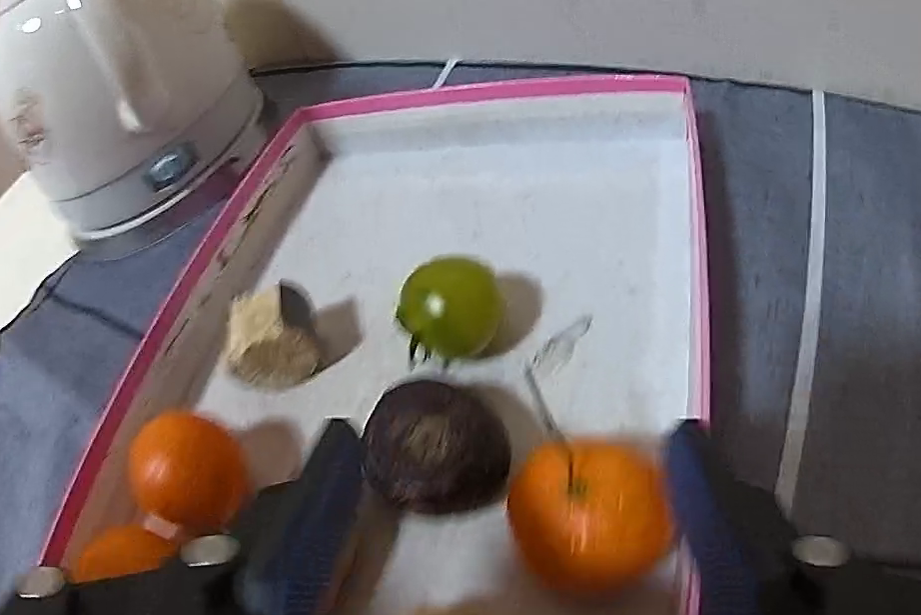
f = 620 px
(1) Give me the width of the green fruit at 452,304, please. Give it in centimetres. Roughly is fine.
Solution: Approximately 3 cm
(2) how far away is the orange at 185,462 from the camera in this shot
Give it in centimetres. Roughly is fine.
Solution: Approximately 15 cm
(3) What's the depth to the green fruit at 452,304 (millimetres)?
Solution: Approximately 179 mm
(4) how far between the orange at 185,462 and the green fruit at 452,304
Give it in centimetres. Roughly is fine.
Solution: Approximately 9 cm
